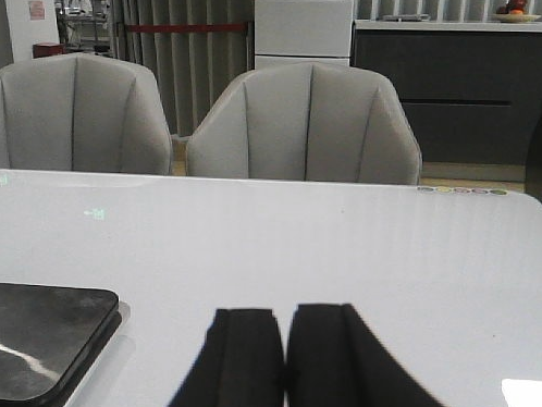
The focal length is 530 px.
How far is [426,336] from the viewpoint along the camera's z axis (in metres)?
0.476

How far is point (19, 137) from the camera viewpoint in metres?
1.181

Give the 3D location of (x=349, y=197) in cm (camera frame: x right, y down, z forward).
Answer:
(12.1, -0.9, 81.7)

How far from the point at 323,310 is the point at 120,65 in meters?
1.173

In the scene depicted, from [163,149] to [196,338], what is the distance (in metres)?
0.682

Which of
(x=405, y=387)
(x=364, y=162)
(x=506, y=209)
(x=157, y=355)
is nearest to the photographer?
(x=405, y=387)

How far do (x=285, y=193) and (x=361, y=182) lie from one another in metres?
0.317

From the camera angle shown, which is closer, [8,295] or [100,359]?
[100,359]

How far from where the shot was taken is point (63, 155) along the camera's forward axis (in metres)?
1.216

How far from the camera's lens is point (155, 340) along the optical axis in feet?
1.535

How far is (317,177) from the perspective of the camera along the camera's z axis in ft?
3.816

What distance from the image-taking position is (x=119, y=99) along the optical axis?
116.6 centimetres

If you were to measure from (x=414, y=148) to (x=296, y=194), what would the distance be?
0.306 m

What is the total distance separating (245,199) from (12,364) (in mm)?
468

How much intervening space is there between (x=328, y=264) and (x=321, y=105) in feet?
2.021

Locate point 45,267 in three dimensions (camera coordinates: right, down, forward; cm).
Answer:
(-25.0, 7.0, 59.7)

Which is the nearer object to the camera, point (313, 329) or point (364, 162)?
point (313, 329)

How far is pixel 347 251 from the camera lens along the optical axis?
25.08 inches

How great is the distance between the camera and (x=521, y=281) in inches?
22.56

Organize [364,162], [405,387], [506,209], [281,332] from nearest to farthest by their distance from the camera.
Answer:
[405,387], [281,332], [506,209], [364,162]

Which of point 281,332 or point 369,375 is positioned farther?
point 281,332

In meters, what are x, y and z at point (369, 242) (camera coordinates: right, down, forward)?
(0.122, 0.048, 0.664)

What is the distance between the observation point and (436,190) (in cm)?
84.3
